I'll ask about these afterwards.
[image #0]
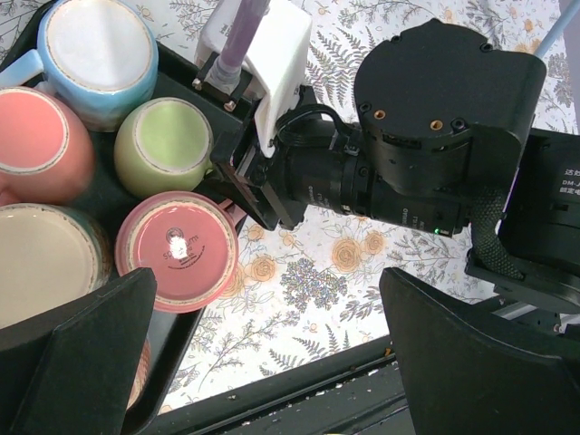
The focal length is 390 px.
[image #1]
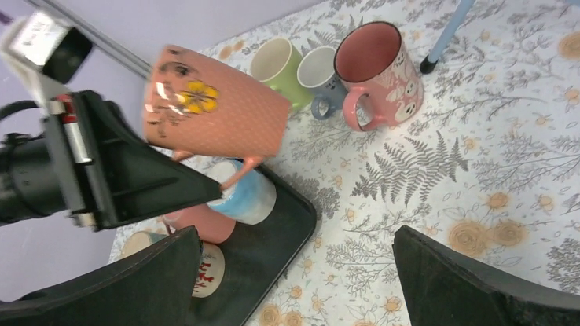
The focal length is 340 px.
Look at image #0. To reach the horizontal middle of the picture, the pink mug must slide right.
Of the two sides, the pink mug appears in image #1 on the right.
